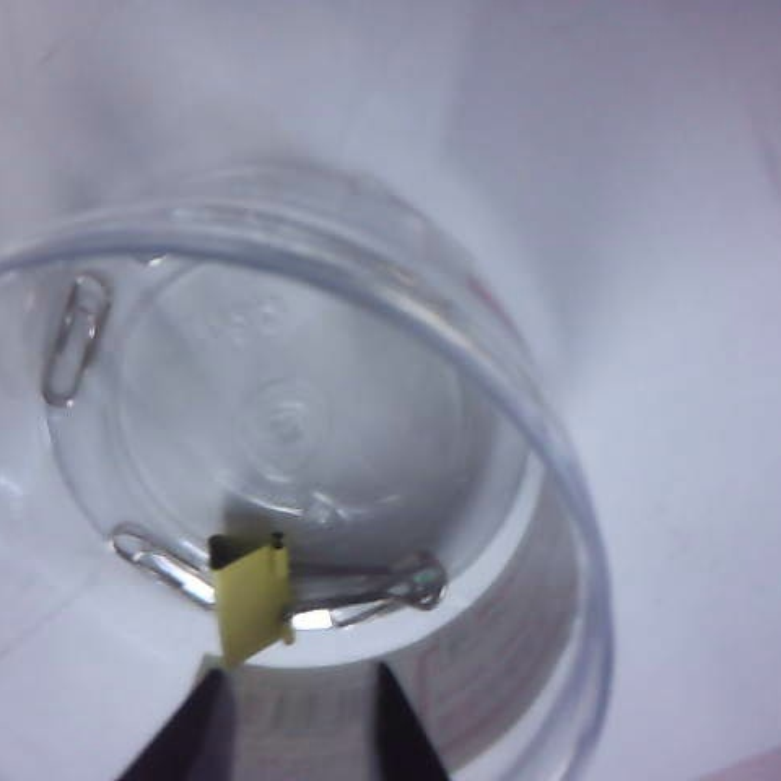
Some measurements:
Prompt: I'm teleoperating. How do I nudge the gripper in its own frame to get to the paper clip @ <74, 340>? Answer in a sentence.
Response: Move the gripper 4.8 cm to the left, 2.0 cm up and 6.2 cm forward.

Prompt: Does the yellow clip @ <251, 594> appear on the left or right relative to the tool tip? Tell me briefly.
Response: Left!

Prompt: Which way is the box @ <524, 423> from the hand, and how far along each of the hand's axes? Answer in a sentence.
Response: Move the gripper 3.7 cm to the right, 0.6 cm up and 5.5 cm forward.

